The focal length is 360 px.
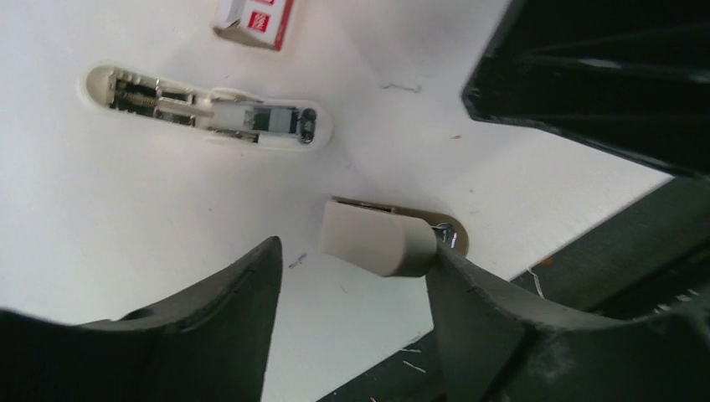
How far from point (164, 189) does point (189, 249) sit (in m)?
0.041

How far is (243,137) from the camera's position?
0.621 ft

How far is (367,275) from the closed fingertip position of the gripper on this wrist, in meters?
0.041

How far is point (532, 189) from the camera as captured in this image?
16.4cm

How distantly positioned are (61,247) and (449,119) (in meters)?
0.265

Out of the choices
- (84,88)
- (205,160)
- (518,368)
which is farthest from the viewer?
(205,160)

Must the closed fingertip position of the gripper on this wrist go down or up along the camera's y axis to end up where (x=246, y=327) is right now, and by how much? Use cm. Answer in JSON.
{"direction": "down", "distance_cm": 1.8}

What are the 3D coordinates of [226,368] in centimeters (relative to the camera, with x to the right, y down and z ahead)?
(-3.2, 4.0, 8.6)

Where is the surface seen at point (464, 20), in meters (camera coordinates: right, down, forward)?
(0.052, -0.089, 0.174)

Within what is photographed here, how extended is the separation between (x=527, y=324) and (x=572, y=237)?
0.117 meters

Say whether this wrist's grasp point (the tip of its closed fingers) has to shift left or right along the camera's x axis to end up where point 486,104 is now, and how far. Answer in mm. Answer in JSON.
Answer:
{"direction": "right", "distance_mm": 44}

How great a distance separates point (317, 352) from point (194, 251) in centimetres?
9.4

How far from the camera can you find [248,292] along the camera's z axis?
103 millimetres

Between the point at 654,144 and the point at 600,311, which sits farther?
the point at 600,311

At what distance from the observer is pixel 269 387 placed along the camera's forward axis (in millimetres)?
198

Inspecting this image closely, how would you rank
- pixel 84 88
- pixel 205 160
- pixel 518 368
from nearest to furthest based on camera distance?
pixel 518 368 → pixel 84 88 → pixel 205 160

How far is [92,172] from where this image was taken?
0.778ft

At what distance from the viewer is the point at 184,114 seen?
0.586 feet

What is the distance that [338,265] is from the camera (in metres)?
0.189

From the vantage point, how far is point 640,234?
0.519 ft

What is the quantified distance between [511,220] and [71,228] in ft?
0.900

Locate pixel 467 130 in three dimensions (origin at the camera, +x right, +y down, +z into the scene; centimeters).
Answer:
(5.2, -3.5, 17.3)

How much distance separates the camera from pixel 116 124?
0.763 ft

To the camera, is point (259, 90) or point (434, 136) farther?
point (259, 90)

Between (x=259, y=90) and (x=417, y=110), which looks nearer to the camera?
(x=417, y=110)

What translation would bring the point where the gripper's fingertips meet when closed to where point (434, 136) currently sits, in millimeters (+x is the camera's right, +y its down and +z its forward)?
(40, -50, 27)

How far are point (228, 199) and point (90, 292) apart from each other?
4.78 inches
